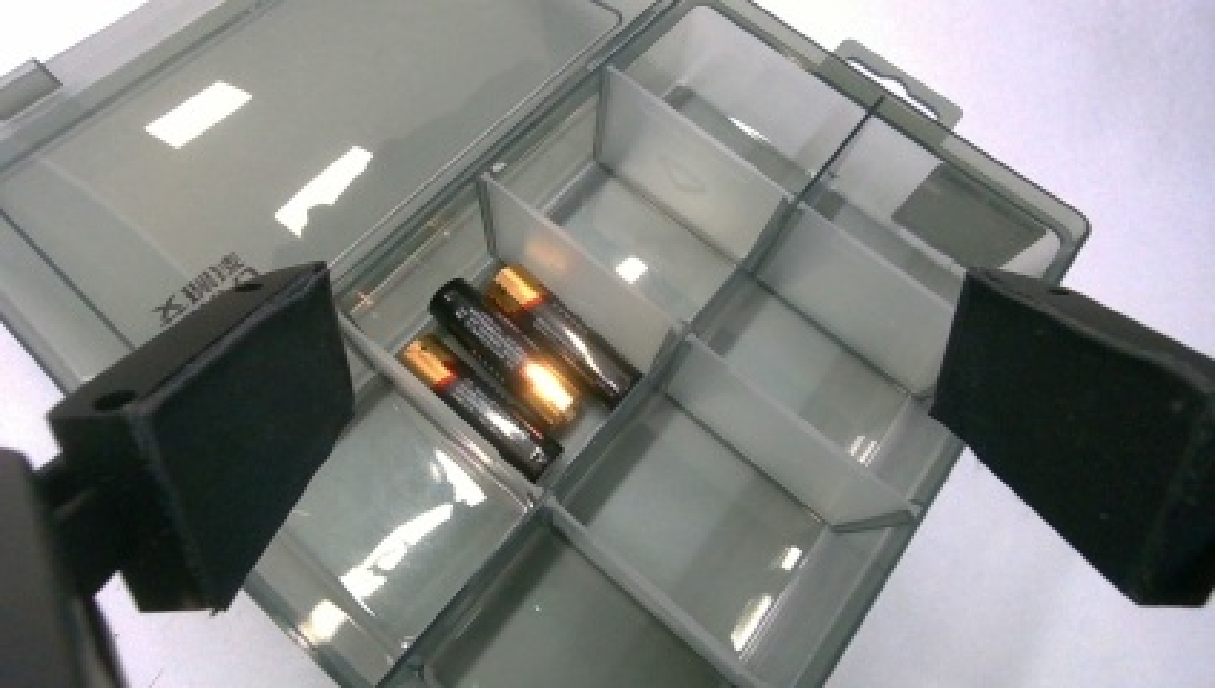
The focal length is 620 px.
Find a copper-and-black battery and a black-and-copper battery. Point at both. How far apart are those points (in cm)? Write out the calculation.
Copper-and-black battery: at (488, 333), depth ≈ 16.8 cm
Black-and-copper battery: at (431, 362), depth ≈ 16.4 cm
Gap in the image plane ≈ 1.6 cm
Depth gap = 16.8 − 16.4 = 0.4 cm
Distance = √(gap in the image plane² + depth gap²) = √(1.6² + 0.4²) = 1.6 cm
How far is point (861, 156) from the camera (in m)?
0.20
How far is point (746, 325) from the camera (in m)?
0.19
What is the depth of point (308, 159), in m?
0.19
